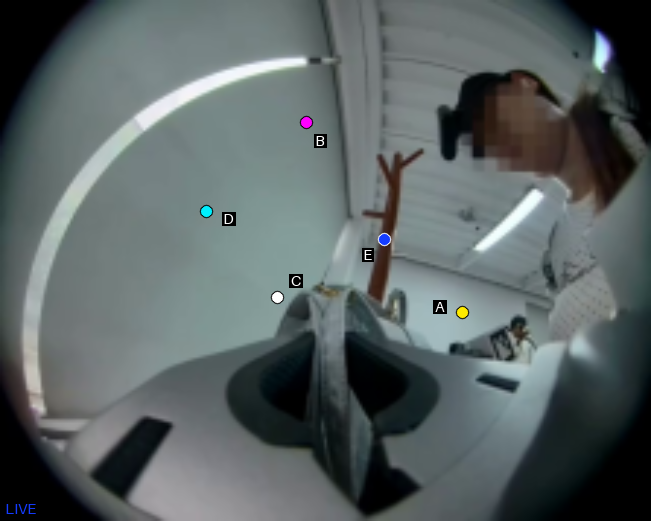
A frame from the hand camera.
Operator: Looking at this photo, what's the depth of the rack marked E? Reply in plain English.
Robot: I'd estimate 31 cm.
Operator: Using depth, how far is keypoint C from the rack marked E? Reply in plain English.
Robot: Just about 75 cm.
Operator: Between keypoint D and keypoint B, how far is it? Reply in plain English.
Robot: My estimate is 71 cm.
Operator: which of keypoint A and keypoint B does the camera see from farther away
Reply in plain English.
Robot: I think keypoint A.
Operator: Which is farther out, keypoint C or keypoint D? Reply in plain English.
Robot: Keypoint C is more distant.
